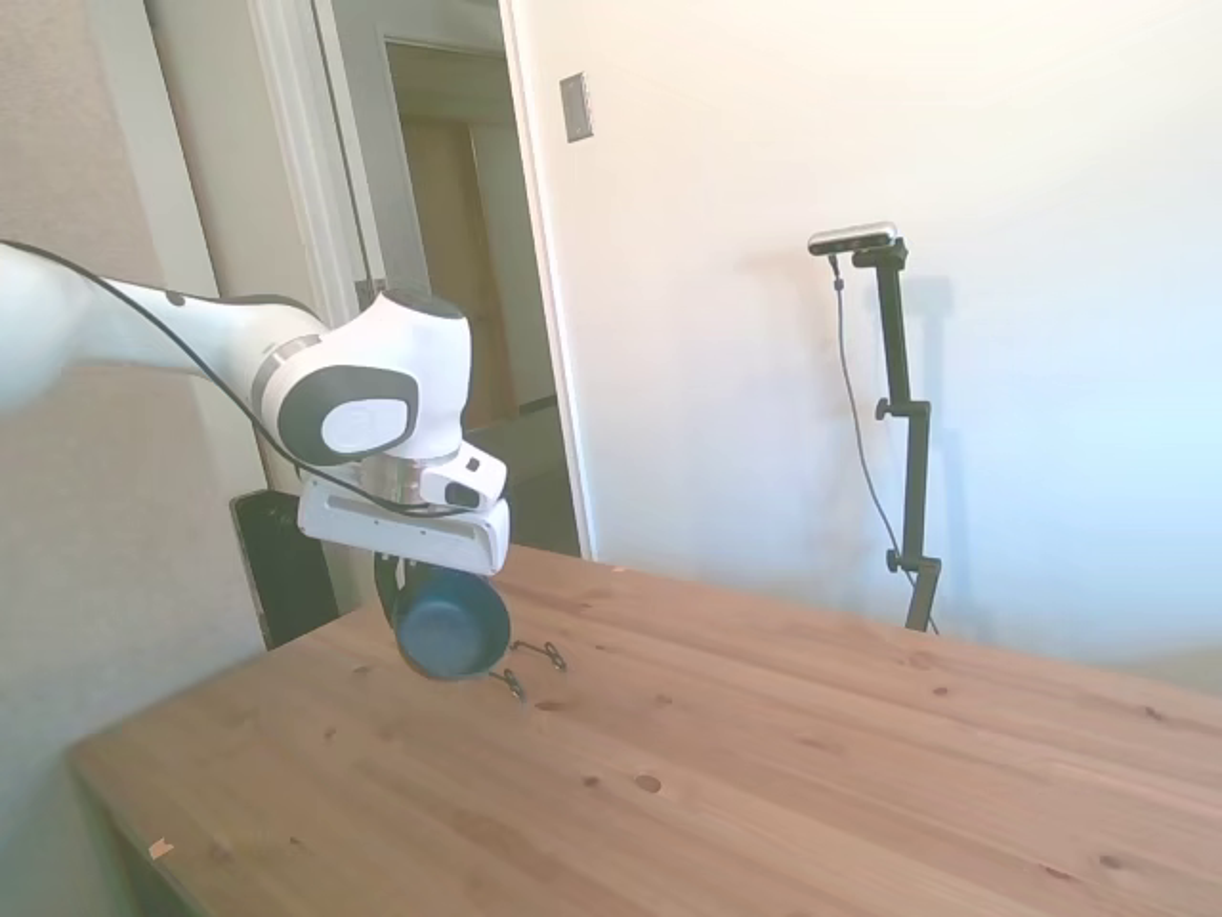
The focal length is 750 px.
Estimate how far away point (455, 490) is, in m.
0.663
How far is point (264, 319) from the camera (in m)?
0.604
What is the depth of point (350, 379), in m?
0.558
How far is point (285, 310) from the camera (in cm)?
62.4
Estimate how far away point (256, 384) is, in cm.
56.5
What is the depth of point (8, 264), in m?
0.408
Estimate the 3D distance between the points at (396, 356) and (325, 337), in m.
0.054
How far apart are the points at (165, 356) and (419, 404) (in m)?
0.189
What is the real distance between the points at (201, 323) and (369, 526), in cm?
22.8
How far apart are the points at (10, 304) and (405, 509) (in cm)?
33.8
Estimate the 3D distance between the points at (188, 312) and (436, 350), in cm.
18.5
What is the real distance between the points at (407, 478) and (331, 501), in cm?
10.2
